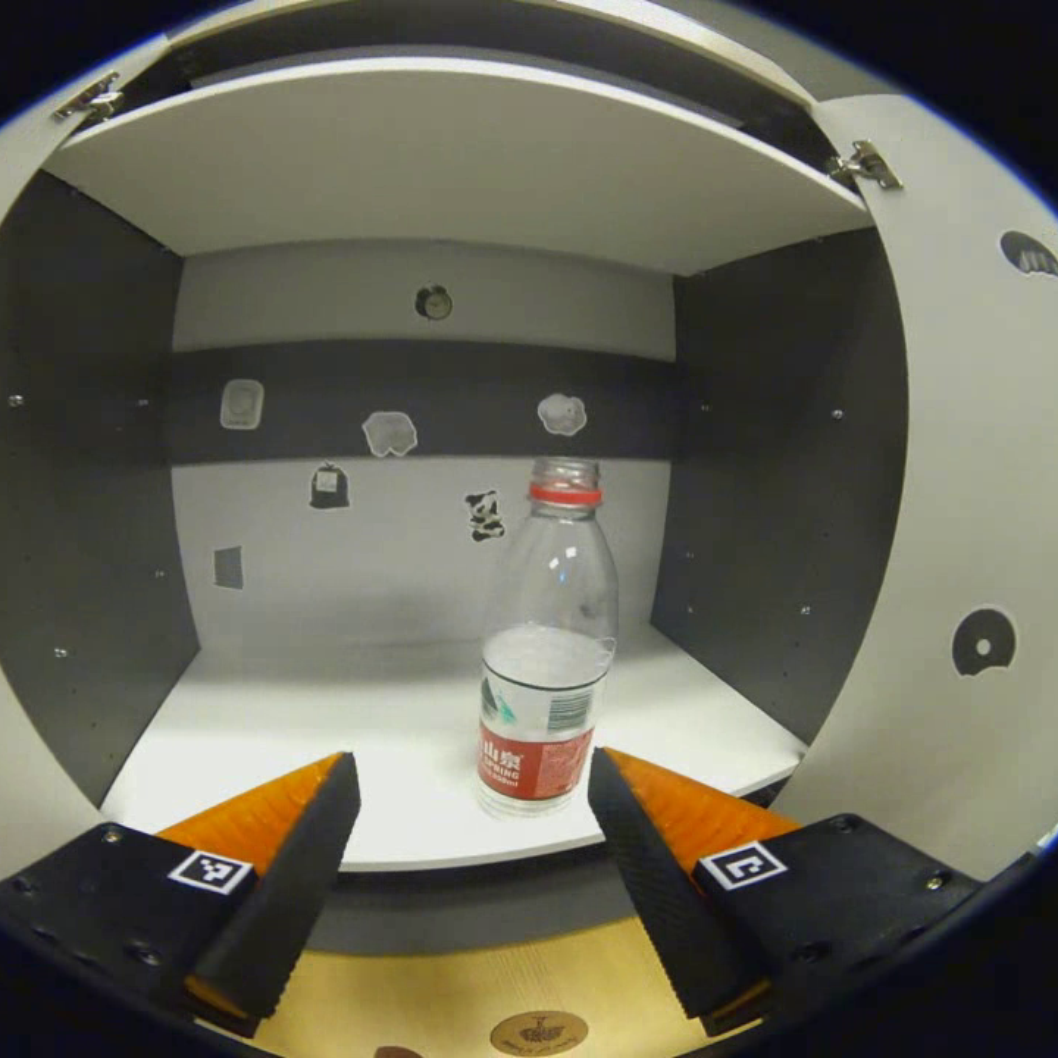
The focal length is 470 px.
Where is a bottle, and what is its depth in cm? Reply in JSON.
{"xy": [553, 612], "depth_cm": 20.2}
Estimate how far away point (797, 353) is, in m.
0.26
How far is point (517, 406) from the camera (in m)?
0.42
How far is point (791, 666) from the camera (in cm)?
29.0
